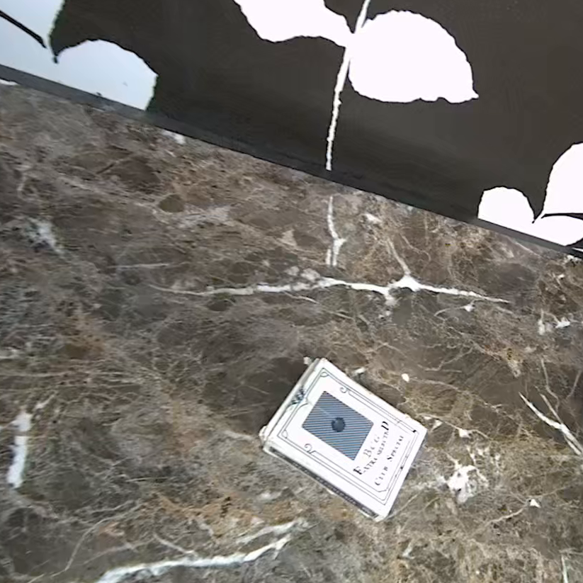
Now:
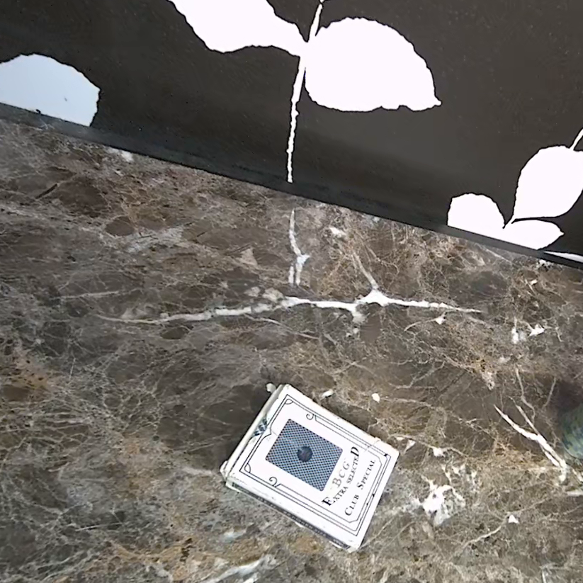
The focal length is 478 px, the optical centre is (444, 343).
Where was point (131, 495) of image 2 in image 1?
[177, 452]
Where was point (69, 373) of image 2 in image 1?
[123, 336]
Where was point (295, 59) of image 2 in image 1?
[341, 50]
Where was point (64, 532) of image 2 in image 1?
[115, 481]
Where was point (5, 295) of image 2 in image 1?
[67, 261]
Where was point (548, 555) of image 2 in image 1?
[568, 540]
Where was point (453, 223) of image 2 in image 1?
[483, 216]
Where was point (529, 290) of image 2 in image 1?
[556, 284]
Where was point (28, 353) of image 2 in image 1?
[87, 316]
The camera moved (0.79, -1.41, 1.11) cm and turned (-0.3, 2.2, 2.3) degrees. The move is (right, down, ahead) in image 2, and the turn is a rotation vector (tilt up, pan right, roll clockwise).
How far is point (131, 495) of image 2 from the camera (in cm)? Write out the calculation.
Same point in image 1: (177, 452)
Lens distortion: small, but non-square pixels can throw off triangulation
Depth by eye ≈ 27.2 cm
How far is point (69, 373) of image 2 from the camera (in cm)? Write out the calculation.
Same point in image 1: (123, 336)
Lens distortion: small
With the camera's turn undone = (123, 336) rotated by (0.3, -2.2, -2.3) degrees = (96, 347)
Parallax in x = 96 − 69 = 27 px
Pixels from centre = 96 − 444 = -348 px
Depth = (focal length × move right − pixels from centre × move ahead) / parallax = (478 × 0.79 − (-348) × 1.11) / 27 = (377.62 − (-386.28)) / 27 = 763.9 / 27 = 28.3 cm
